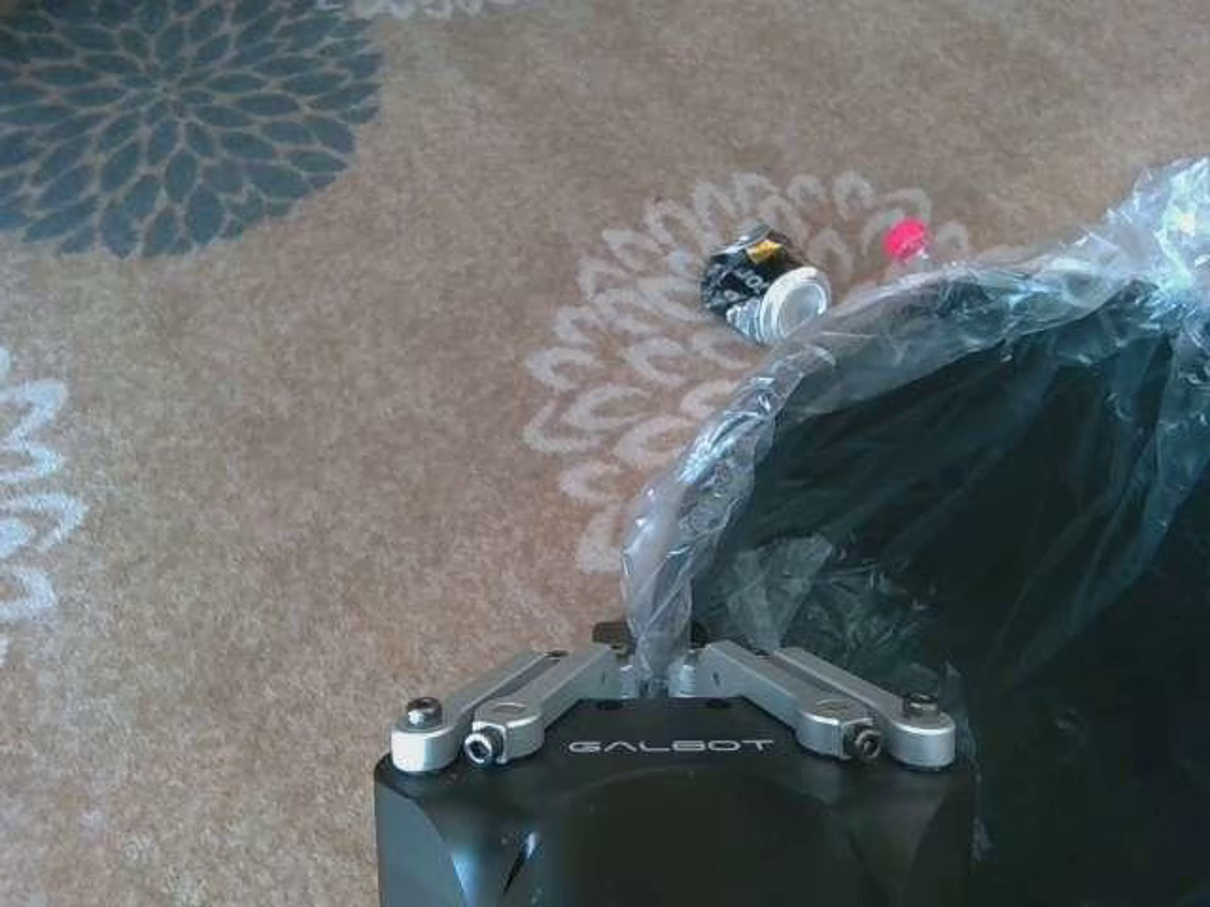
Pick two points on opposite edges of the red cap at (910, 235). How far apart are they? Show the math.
Physical size: about 3.4 cm
Endpoints: (886, 248), (926, 228)
Size in the image = sqrt((926 - 886)^2 + (248 - 228)^2) = 45 px
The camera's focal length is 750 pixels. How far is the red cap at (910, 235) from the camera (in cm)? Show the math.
Depth = focal length * physical size / size in the image = 750 * 3.4 / 45 = 56.7 cm
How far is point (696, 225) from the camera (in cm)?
62.5
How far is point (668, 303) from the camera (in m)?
0.590
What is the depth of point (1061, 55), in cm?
73.6
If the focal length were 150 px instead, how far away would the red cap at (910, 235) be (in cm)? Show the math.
Depth = focal length * physical size / size in the image = 150 * 3.4 / 45 = 11.3 cm
